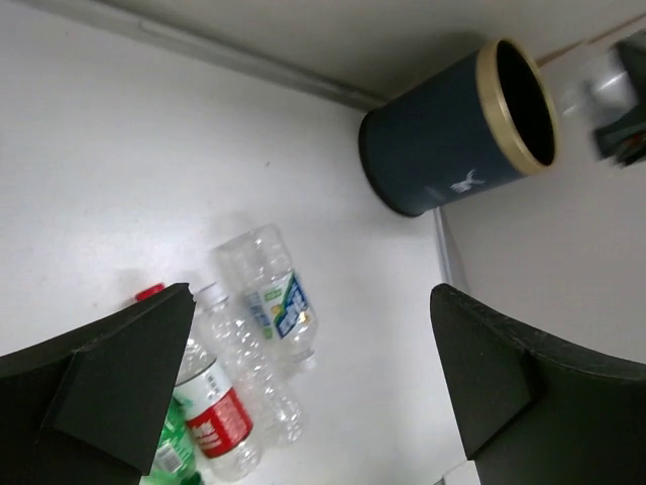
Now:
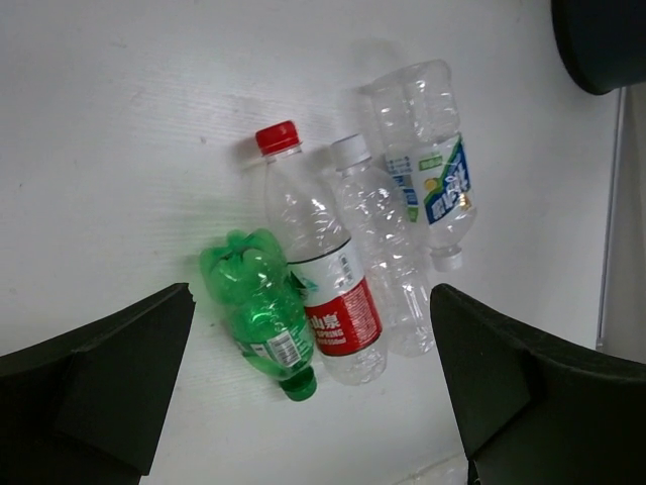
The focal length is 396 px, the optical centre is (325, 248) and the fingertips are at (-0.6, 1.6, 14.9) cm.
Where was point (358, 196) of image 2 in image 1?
[219, 327]
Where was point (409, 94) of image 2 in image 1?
[252, 249]
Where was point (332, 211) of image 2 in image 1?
[197, 343]
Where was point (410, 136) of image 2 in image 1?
[258, 277]
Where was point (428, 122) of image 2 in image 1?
[268, 266]
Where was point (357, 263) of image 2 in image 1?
[223, 378]
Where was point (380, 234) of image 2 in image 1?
[239, 353]
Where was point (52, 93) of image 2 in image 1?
out of view
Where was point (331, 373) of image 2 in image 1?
[218, 476]
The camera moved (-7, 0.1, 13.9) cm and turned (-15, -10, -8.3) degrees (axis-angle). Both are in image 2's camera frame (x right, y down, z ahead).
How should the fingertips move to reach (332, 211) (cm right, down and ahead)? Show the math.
Same point in image 1: (197, 343)
Lens distortion: small
With the camera's turn undone = (197, 343) rotated by (15, 10, 8.3) degrees = (268, 223)
Parallax in x = 268 − 332 = -64 px
Pixels from centre = 268 − 325 = -57 px
Depth = (focal length × move right − pixels from centre × move ahead) / parallax = (396 × (-7) − (-57) × 13.9) / (-64) = (-2772 − (-792.3)) / (-64) = -1979.7 / (-64) = 30.9 cm
Right of the camera = (x − centre x) × depth / focal length = (332 − 325) × 30.9 / 396 = 0.5 cm
Down from the camera = (y − centre y) × depth / focal length = (211 − 248) × 30.9 / 396 = -2.9 cm
From the fingertips = (right, down, depth) − fingertips = (0.5, -2.9, 30.9) − (-0.6, 1.6, 14.9) = (1.1, -4.5, 16.0) cm
Between the fingers? no
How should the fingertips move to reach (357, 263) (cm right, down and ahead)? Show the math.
Same point in image 1: (223, 378)
Lens distortion: small
With the camera's turn undone = (223, 378) rotated by (15, 10, 8.3) degrees = (288, 258)
Parallax in x = 288 − 357 = -69 px
Pixels from centre = 288 − 325 = -37 px
Depth = (focal length × move right − pixels from centre × move ahead) / parallax = (396 × (-7) − (-37) × 13.9) / (-69) = (-2772 − (-514.3)) / (-69) = -2257.7 / (-69) = 32.7 cm
Right of the camera = (x − centre x) × depth / focal length = (357 − 325) × 32.7 / 396 = 2.6 cm
Down from the camera = (y − centre y) × depth / focal length = (263 − 248) × 32.7 / 396 = 1.2 cm
From the fingertips = (right, down, depth) − fingertips = (2.6, 1.2, 32.7) − (-0.6, 1.6, 14.9) = (3.2, -0.4, 17.8) cm
Between the fingers? no
